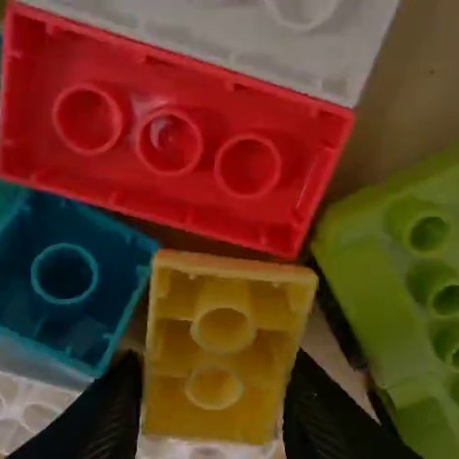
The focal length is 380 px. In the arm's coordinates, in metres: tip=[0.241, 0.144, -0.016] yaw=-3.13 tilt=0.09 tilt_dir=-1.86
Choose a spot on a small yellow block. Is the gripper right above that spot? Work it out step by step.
Small yellow block: at (216, 336)
Spot straight below the gripper: (212, 368)
Gap right in the picture: about 0.000 m
Gap up in the picture: about 0.015 m
Picture right, in the arm's axes = (cos(yaw), sin(yaw)) = (cos(-3.13), sin(-3.13)) = (-1.000, -0.012)
Picture up, in the arm's axes = (-sin(yaw), cos(yaw)) = (0.012, -1.000)
Move = gap right * picture right + gap up * picture up = 0.000 * (-1.000, -0.012) + 0.015 * (0.012, -1.000) = (0.000, -0.015) m
Goal = tip + move = (0.241, 0.144) + (0.000, -0.015) = (0.241, 0.129) m
Distance to move = sqrt(0.000^2 + (-0.015)^2) = 0.015 m
Lined up (within 0.02 m)? 0.015 < 0.02, so yes
